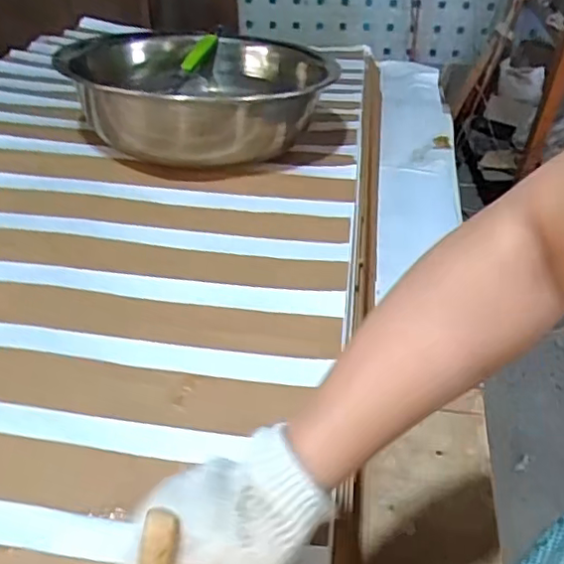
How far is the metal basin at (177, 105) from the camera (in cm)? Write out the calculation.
Edges: (52, 65), (338, 78)
Real span ≈ 41.5 cm
Apparent span = sqrt((338 - 52)^2 + (78 - 65)^2) = 286 px
Focal length ≈ 600 px
Distance = focal length * real span / apparent span = 600 * 41.5 / 286 = 87.1 cm
